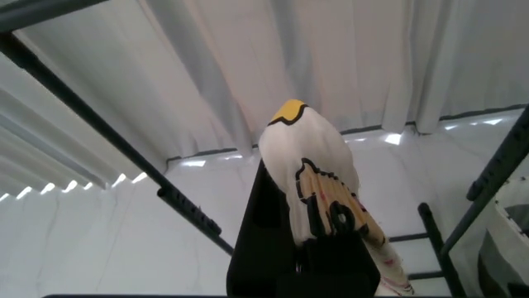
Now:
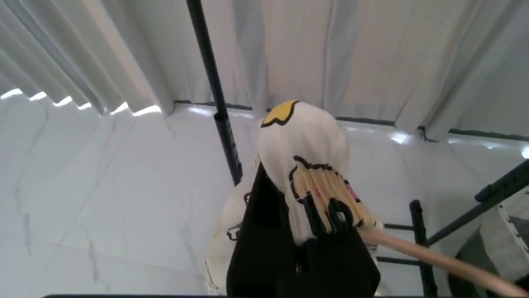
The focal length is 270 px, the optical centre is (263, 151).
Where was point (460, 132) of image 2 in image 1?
[453, 116]
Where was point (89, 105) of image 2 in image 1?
[91, 184]
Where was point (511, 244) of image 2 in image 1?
[518, 243]
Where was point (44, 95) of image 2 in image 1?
[52, 186]
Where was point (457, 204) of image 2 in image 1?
hidden
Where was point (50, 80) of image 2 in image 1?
[53, 172]
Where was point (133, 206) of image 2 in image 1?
[144, 275]
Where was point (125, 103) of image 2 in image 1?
[122, 174]
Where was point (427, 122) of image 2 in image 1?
[415, 115]
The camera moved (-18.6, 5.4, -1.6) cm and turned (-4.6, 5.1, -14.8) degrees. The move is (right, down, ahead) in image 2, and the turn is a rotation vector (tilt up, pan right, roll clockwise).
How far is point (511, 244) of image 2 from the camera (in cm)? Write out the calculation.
In image 1: (518, 243)
Lens distortion: small
Corrected for the turn = (518, 243) rotated by (4.6, -5.1, 14.8) degrees = (444, 267)
Parallax in x = 444 − 511 = -67 px
Pixels from centre = 444 − 263 = 181 px
Depth = (focal length × move right − pixels from centre × move ahead) ÷ parallax = (270 × (-18.6) − 181 × (-1.6)) ÷ (-67) = (-5022 − (-289.6)) ÷ (-67) = -4732.4 ÷ (-67) = 70.6 cm
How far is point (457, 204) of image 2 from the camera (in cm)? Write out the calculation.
In image 1: hidden, so can't triangulate
Depth by eye ≈ 121.5 cm
